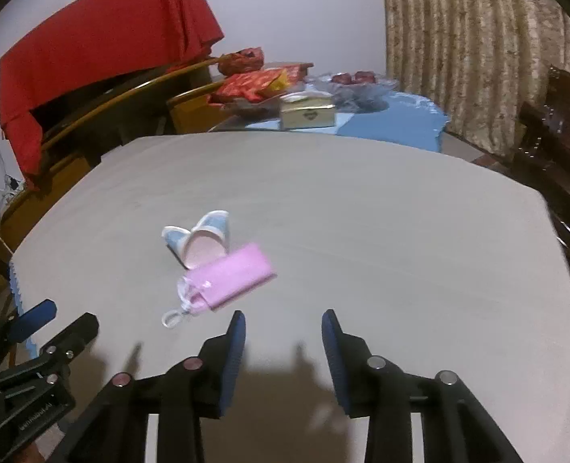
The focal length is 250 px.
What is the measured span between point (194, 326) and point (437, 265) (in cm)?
25.3

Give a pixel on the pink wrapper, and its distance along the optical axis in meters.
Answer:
[230,277], 0.222 meters

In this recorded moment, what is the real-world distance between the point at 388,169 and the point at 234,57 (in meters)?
1.168

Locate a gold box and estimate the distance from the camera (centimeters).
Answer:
(308, 113), 49.6 centimeters

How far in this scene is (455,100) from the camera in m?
1.510

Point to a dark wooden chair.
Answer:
(565, 140)

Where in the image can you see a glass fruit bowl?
(356,84)

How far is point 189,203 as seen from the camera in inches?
14.44

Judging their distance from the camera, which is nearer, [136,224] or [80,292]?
[80,292]

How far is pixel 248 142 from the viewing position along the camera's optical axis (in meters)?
0.504

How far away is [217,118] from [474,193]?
3.795 feet

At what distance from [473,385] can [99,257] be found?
0.496 metres

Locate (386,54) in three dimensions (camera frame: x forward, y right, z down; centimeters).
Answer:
(184.7, 99.3, -179.0)

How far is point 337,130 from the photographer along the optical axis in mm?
496

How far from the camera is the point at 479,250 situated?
8.83 inches

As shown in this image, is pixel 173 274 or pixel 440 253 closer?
pixel 440 253

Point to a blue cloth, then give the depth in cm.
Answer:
(396, 119), 54.2 cm

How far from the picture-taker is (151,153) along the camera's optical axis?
60.3cm

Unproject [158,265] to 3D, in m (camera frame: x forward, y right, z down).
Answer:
(0.278, -0.158, 0.040)

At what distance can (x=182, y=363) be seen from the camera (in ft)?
0.237

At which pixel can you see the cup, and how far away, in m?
(200, 240), 0.241 m

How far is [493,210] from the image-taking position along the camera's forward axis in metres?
0.267

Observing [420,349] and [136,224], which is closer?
[420,349]
